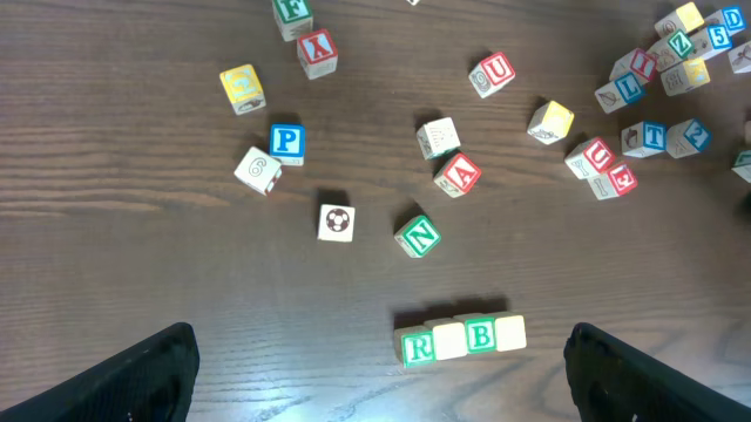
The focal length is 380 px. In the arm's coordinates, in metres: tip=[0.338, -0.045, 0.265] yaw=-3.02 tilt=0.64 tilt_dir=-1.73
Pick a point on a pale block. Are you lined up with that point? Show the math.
Pale block: at (337, 216)
Where the gripper would land if lowered vertically: (318, 291)
Gap right in the image ≈ 0.013 m
Gap up in the image ≈ 0.068 m
Image right, in the arm's axes = (cos(yaw), sin(yaw)) = (cos(-3.02), sin(-3.02)) = (-0.993, -0.121)
Image up, in the arm's axes = (-sin(yaw), cos(yaw)) = (0.121, -0.993)
Move = gap right × image right + gap up × image up = 0.013 × (-0.993, -0.121) + 0.068 × (0.121, -0.993) = (-0.005, -0.069) m
New position = tip + move = (0.338, -0.045) + (-0.005, -0.069) = (0.333, -0.114) m
Distance to move = √((-0.005)² + (-0.069)²) = 0.069 m
Lined up (within 0.02 m)? 0.069 ≥ 0.02, so no
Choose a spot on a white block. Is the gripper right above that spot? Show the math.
White block: at (259, 169)
Where the gripper would land if lowered vertically: (318, 291)
Gap right in the image ≈ -0.055 m
Gap up in the image ≈ 0.107 m
Image right, in the arm's axes = (cos(yaw), sin(yaw)) = (cos(-3.02), sin(-3.02)) = (-0.993, -0.121)
Image up, in the arm's axes = (-sin(yaw), cos(yaw)) = (0.121, -0.993)
Move = gap right × image right + gap up × image up = -0.055 × (-0.993, -0.121) + 0.107 × (0.121, -0.993) = (0.068, -0.100) m
New position = tip + move = (0.338, -0.045) + (0.068, -0.100) = (0.406, -0.145) m
Distance to move = √(0.068² + (-0.100)²) = 0.121 m
Lined up (within 0.02 m)? 0.121 ≥ 0.02, so no
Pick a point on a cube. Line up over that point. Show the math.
Cube: at (317, 50)
Where the gripper would land if lowered vertically: (318, 291)
Gap right in the image ≈ -0.009 m
Gap up in the image ≈ 0.223 m
Image right, in the arm's axes = (cos(yaw), sin(yaw)) = (cos(-3.02), sin(-3.02)) = (-0.993, -0.121)
Image up, in the arm's axes = (-sin(yaw), cos(yaw)) = (0.121, -0.993)
Move = gap right × image right + gap up × image up = -0.009 × (-0.993, -0.121) + 0.223 × (0.121, -0.993) = (0.036, -0.220) m
New position = tip + move = (0.338, -0.045) + (0.036, -0.220) = (0.374, -0.265) m
Distance to move = √(0.036² + (-0.220)²) = 0.223 m
Lined up before the move (within 0.02 m)? 0.223 ≥ 0.02, so no
